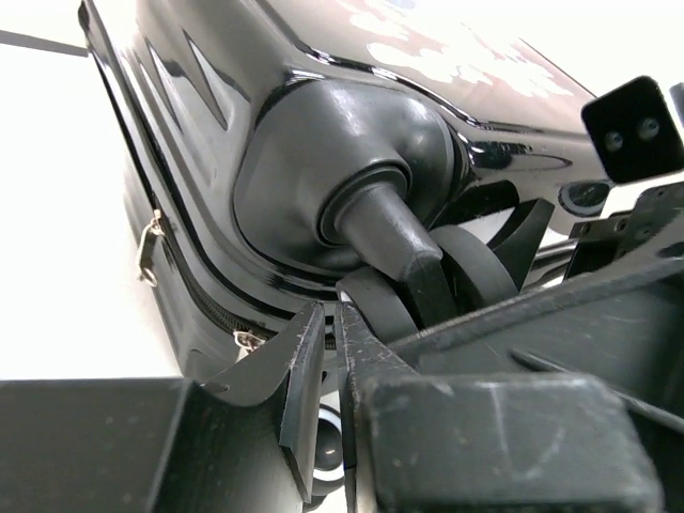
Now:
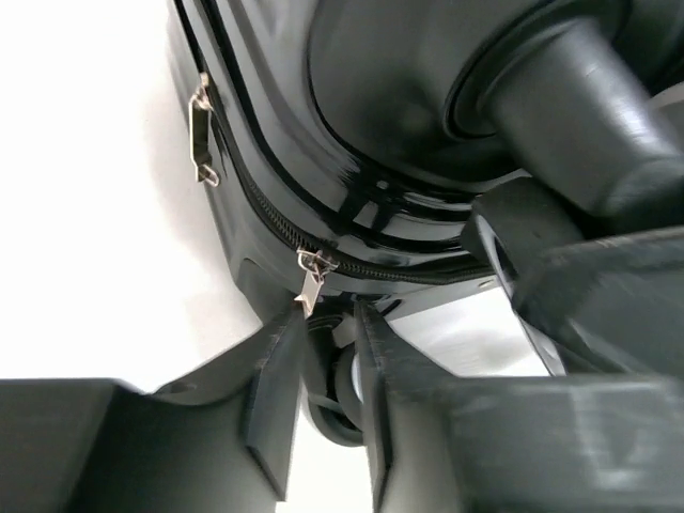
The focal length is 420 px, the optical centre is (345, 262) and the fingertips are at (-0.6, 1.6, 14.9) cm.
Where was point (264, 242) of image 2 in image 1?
[207, 331]
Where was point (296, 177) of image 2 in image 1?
[231, 279]
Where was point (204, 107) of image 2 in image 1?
[157, 233]
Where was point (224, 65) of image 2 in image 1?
[174, 205]
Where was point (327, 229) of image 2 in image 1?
[256, 313]
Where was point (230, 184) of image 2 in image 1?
[178, 290]
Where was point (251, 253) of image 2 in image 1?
[197, 344]
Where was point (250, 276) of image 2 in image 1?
[197, 364]
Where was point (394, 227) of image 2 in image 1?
[297, 306]
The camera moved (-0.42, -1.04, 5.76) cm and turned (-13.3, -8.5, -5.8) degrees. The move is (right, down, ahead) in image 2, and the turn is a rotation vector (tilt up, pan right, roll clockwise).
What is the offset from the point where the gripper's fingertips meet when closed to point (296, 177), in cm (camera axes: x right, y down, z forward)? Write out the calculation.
Same point in image 1: (231, 279)
Lens distortion: small
Without the rotation = (231, 279) rotated by (13.3, 8.5, 5.8) degrees = (298, 173)
Disparity in y = 173 - 177 = -4 px, too small to triangulate
Depth: about 13.7 cm
Right of the camera = (x - centre x) * depth / focal length = (296 - 345) * 13.7 / 420 = -1.6 cm
Down from the camera = (y - centre y) * depth / focal length = (177 - 262) * 13.7 / 420 = -2.8 cm
Offset = (right, down, depth) - fingertips = (-1.6, -2.8, 13.7) - (-0.6, 1.6, 14.9) = (-1.0, -4.4, -1.2) cm
Between the fingers? no
